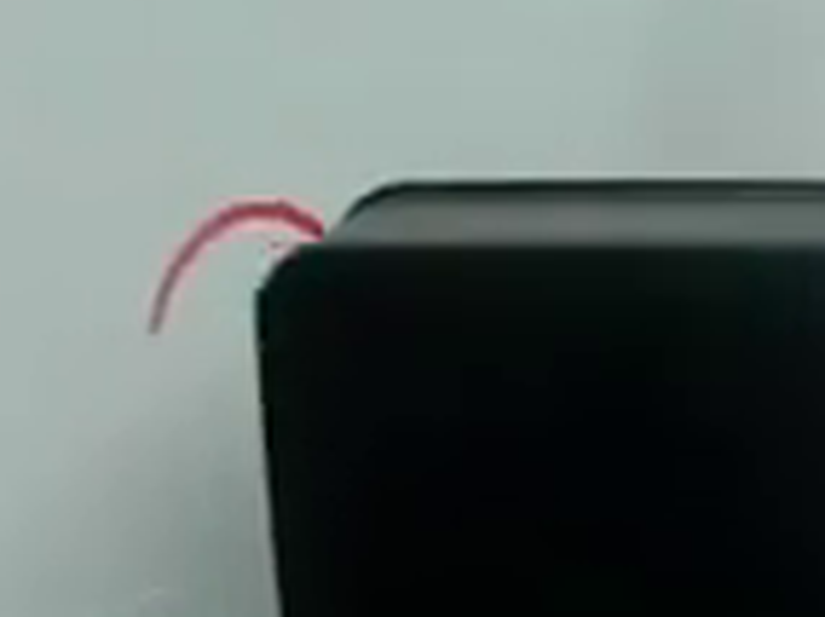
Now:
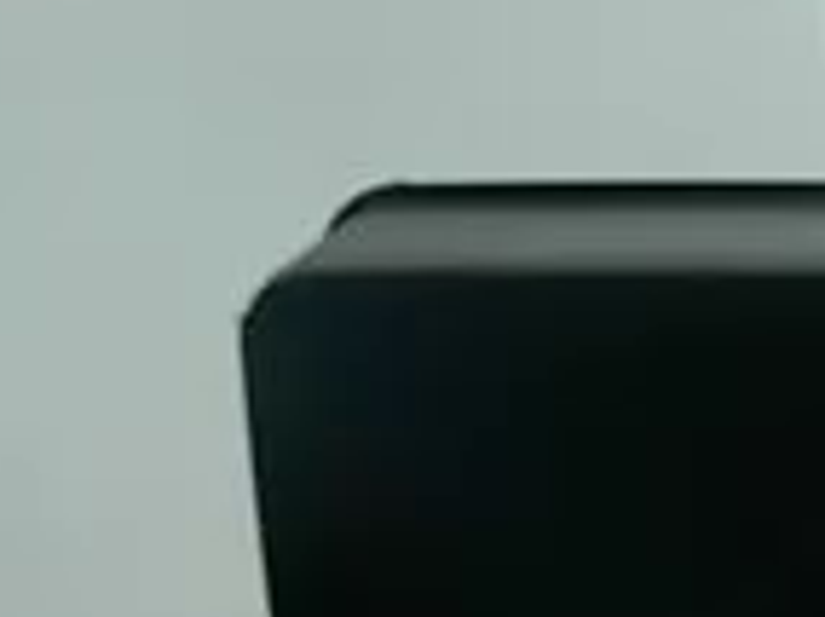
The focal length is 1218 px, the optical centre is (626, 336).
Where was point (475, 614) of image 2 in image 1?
moved
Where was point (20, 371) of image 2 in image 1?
[760, 45]
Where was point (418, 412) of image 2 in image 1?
moved
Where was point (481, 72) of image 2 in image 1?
out of view
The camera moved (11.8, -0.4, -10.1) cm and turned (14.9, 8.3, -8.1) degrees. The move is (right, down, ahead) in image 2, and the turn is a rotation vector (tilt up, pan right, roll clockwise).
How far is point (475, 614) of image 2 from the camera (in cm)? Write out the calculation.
Match in image 1: it moved, so can't triangulate
Depth by eye ≈ 7.4 cm
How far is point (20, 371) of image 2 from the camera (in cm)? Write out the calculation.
Match in image 1: (760, 45)
Lens distortion: too large to triangulate
Depth by eye ≈ 22.1 cm
